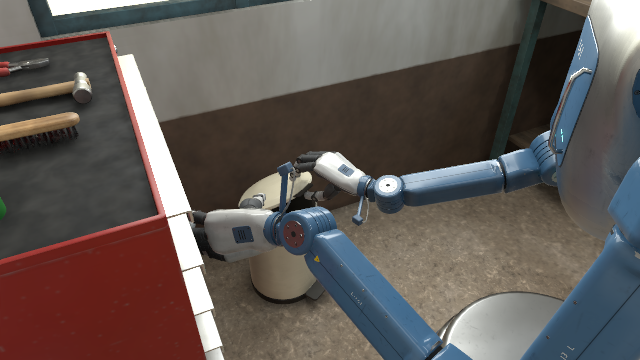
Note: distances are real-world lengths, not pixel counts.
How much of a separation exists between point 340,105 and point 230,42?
1.598 ft

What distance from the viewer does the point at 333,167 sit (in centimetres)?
128.4

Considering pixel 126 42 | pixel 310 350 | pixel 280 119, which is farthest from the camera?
pixel 280 119

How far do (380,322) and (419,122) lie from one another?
1.346 metres

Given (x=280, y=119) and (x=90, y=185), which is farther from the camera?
(x=280, y=119)

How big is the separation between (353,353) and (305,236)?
0.835 meters

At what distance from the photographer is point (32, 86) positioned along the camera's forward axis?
0.857 meters

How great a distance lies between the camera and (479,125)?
83.71 inches

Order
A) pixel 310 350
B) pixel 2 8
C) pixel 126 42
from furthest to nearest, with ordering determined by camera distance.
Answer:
pixel 310 350 → pixel 126 42 → pixel 2 8

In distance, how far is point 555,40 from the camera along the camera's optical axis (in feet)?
6.634

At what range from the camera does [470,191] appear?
1.208 meters

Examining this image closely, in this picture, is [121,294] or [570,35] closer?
[121,294]

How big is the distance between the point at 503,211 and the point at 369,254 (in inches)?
25.50

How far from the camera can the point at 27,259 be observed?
51.6 cm

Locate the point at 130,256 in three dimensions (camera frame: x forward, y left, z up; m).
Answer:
(0.575, 0.234, -0.094)

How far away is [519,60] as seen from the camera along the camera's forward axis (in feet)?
6.112

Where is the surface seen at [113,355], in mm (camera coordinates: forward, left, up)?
(661, 293, -249)

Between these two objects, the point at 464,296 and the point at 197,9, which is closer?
the point at 197,9

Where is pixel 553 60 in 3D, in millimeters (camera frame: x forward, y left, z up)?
(2092, -1047, 536)

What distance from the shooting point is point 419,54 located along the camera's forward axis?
1.742 m

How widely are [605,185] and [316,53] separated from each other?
3.618 ft

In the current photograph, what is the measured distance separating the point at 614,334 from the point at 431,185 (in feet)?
2.370

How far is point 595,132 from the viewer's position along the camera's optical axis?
601 mm
